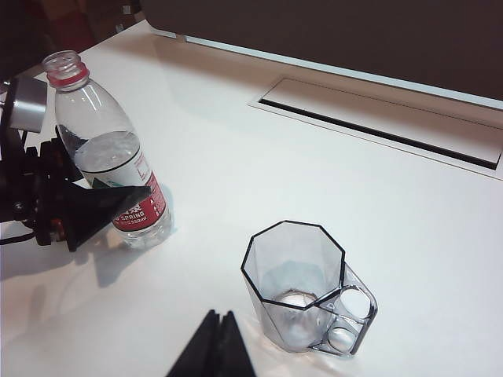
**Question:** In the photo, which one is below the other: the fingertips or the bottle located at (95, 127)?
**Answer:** The fingertips.

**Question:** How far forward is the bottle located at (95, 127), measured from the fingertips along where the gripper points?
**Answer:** 24.3 centimetres.

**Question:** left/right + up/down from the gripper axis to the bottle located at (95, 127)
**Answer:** 14.3 centimetres to the left / 4.3 centimetres down.

